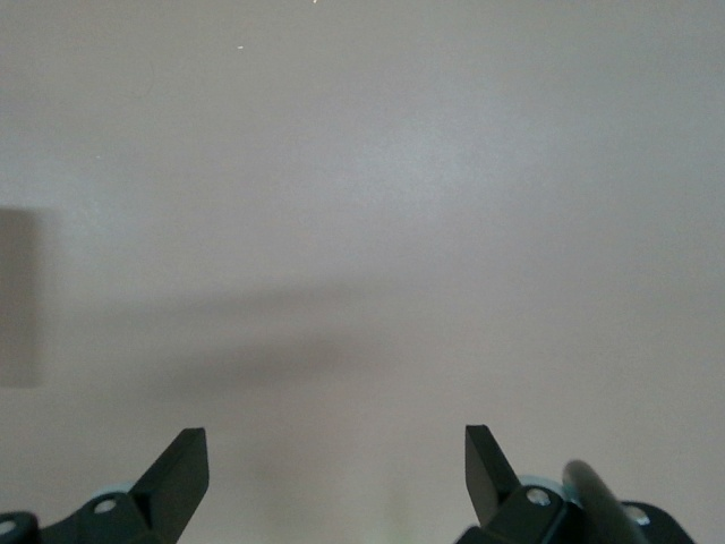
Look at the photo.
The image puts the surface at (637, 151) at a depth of 593mm.
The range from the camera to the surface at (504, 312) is 620mm.
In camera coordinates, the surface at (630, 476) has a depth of 650mm.
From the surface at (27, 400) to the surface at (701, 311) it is 977mm.
